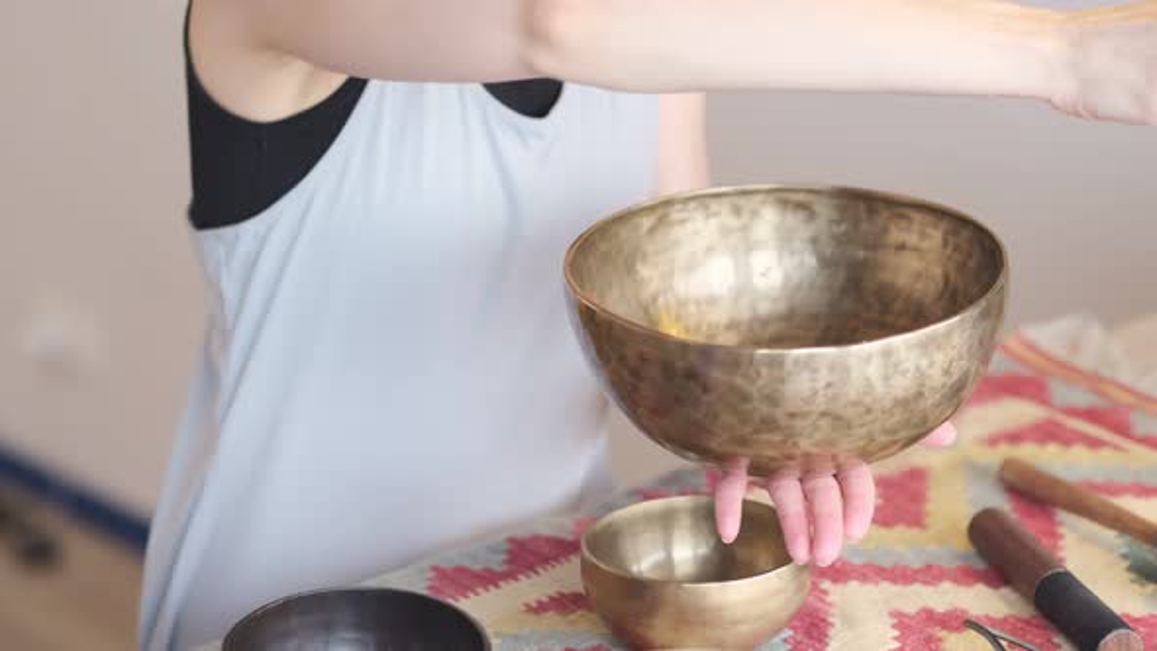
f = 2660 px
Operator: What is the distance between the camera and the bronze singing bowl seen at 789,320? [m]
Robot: 1.51
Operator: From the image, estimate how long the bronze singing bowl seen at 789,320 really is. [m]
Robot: 0.23
